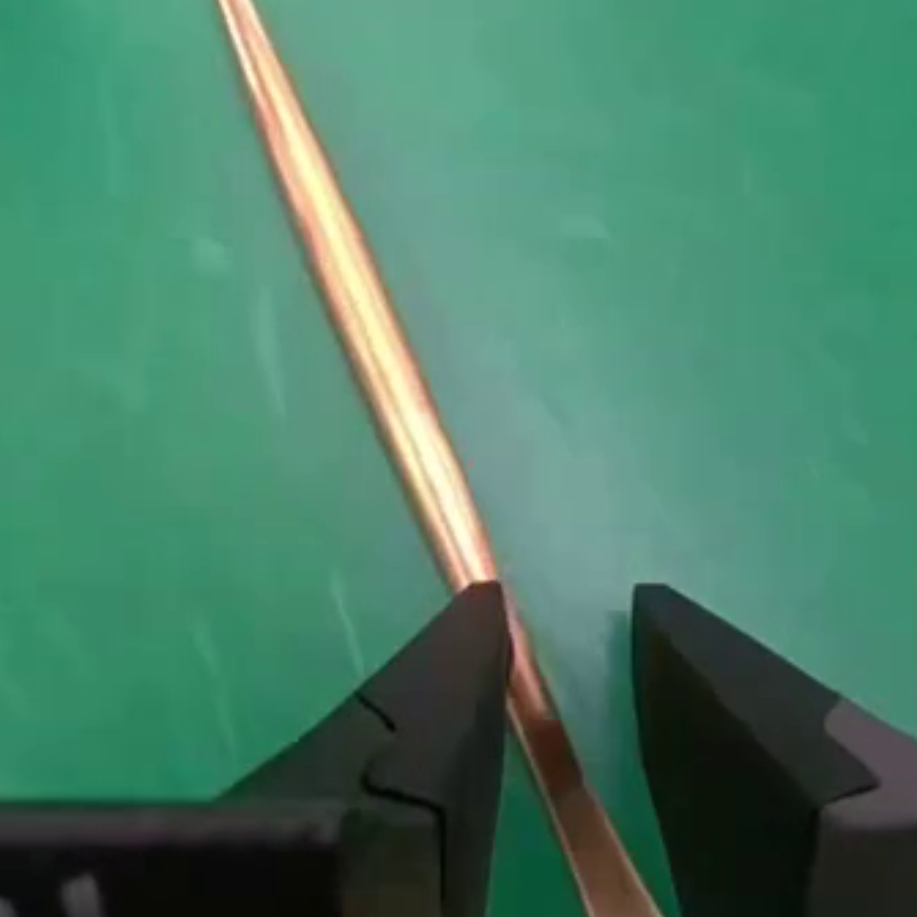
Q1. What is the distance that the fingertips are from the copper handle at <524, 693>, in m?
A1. ~0.011 metres

